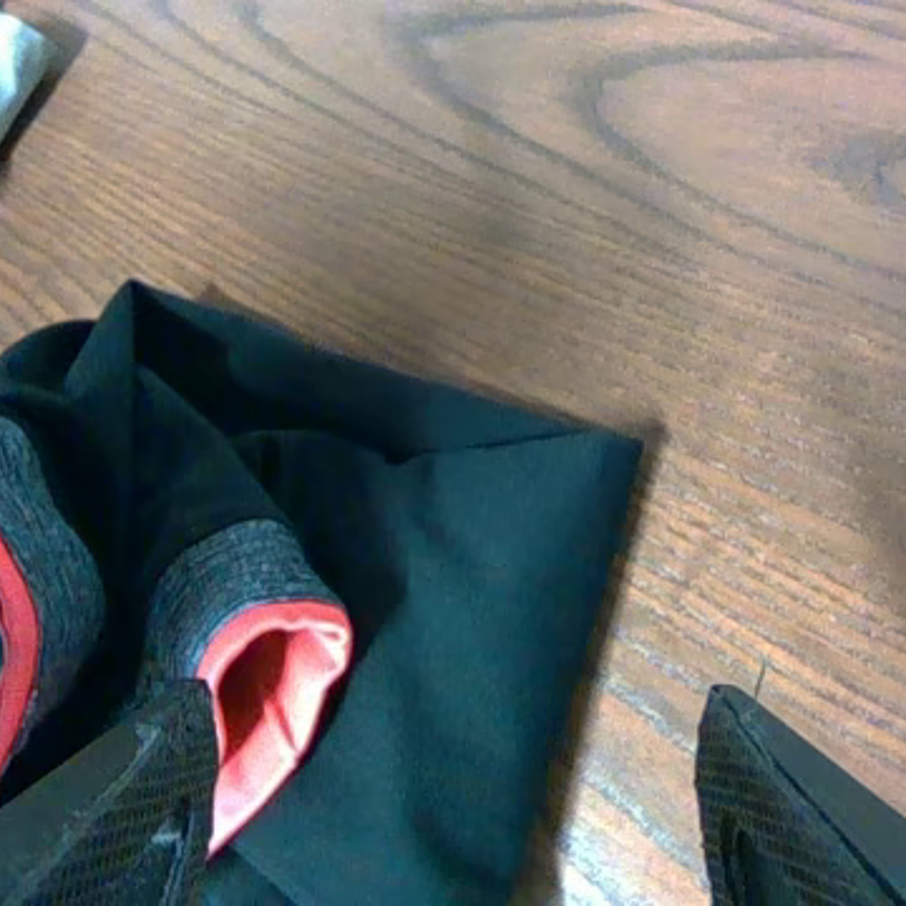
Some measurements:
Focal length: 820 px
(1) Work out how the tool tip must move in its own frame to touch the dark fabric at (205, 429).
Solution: left: 0.087 m, then down: 0.038 m, then forward: 0.182 m
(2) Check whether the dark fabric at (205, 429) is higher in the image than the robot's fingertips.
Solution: yes
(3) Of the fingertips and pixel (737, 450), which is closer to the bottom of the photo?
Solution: the fingertips
